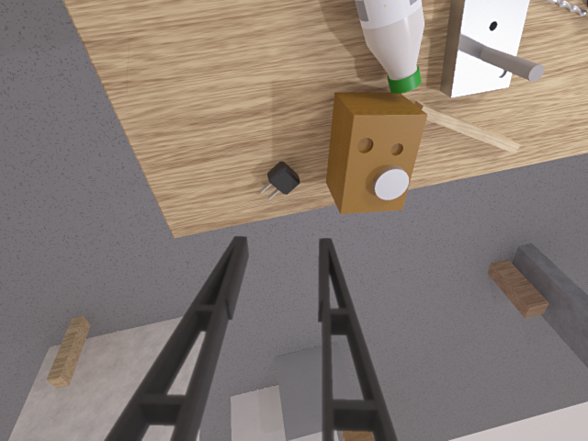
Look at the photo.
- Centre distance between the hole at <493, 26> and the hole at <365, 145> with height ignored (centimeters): 15.6 cm
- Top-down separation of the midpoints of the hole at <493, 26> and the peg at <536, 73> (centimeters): 2.4 cm
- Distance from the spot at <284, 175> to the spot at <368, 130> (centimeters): 10.7 cm
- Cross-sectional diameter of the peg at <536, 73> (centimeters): 1.3 cm
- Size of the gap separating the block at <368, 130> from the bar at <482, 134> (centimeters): 1.8 cm
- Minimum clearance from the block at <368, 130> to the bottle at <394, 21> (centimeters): 0.8 cm
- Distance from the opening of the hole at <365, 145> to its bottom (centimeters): 0.4 cm
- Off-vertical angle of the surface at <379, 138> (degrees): 90 degrees
